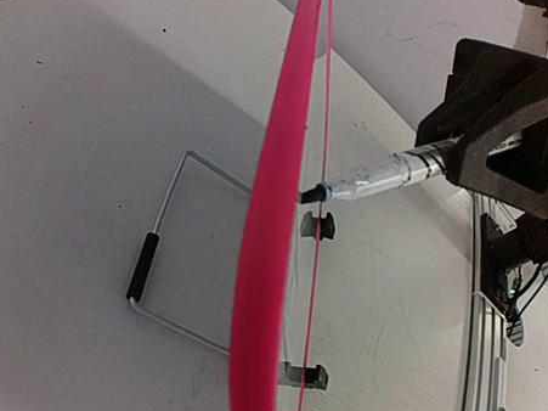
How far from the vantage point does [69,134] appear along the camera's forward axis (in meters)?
0.313

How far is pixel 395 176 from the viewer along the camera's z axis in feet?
0.371

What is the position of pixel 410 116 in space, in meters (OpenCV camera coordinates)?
(0.257, -0.170, 0.743)

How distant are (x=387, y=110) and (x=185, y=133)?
1.409 feet

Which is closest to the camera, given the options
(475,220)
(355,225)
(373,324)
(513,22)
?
(373,324)

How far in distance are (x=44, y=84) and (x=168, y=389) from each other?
0.904 ft

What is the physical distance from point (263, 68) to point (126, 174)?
0.899ft

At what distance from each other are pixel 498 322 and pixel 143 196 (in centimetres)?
55.3

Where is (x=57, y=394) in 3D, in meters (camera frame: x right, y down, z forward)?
(-0.136, 0.117, 0.216)

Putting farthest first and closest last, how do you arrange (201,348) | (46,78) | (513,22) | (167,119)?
(513,22) → (167,119) → (46,78) → (201,348)

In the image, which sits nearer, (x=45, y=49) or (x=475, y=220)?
(x=45, y=49)

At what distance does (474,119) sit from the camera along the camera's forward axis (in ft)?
0.461

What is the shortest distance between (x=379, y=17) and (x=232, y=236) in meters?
0.515

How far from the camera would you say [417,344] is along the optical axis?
443 mm

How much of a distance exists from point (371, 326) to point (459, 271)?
0.256m

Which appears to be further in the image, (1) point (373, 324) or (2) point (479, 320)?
(2) point (479, 320)

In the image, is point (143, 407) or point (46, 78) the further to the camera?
point (46, 78)

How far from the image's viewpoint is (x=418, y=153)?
0.120m

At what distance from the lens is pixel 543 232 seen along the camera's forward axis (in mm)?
565

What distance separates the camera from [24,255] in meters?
0.246

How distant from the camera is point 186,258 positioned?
32.4 cm

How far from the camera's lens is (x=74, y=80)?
341 mm

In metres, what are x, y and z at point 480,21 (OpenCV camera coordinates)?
(0.348, -0.314, 0.595)
